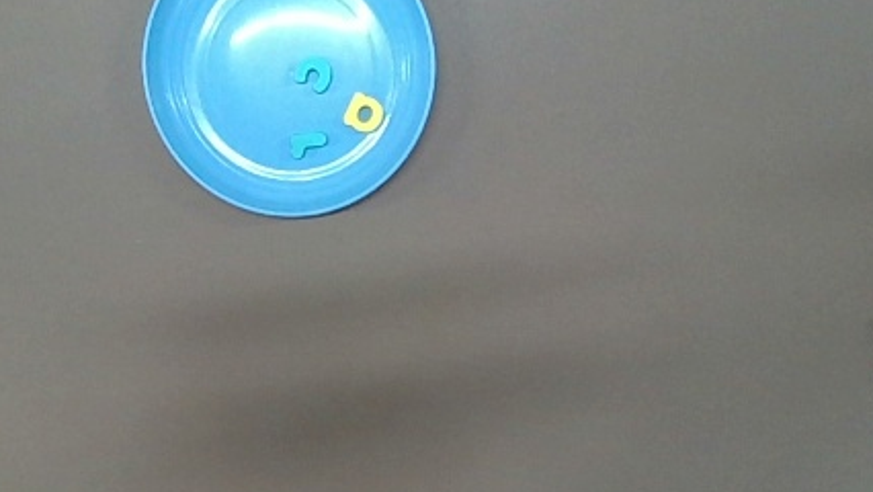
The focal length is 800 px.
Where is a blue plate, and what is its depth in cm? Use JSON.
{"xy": [214, 66], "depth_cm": 55.1}
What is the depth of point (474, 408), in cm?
61.8
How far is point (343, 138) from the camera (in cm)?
56.2
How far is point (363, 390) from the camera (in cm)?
61.5
